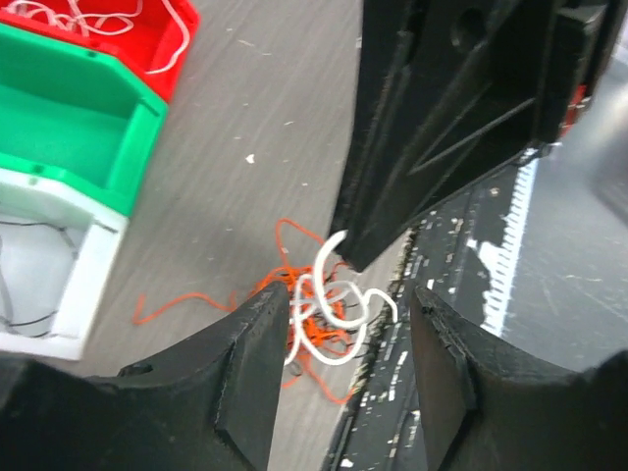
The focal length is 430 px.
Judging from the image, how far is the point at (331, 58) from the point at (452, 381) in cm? I'd say 51.8 cm.
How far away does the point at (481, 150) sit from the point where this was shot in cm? That's 14.5 cm.
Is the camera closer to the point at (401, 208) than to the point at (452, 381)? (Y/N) N
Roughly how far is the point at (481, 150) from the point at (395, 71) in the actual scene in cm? Roughly 4.9 cm in a straight line.
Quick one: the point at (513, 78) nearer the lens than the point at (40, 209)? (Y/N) Y
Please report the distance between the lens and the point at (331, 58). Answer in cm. The point at (331, 58) sits about 53.1 cm away.
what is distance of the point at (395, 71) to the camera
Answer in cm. Roughly 11.6 cm.
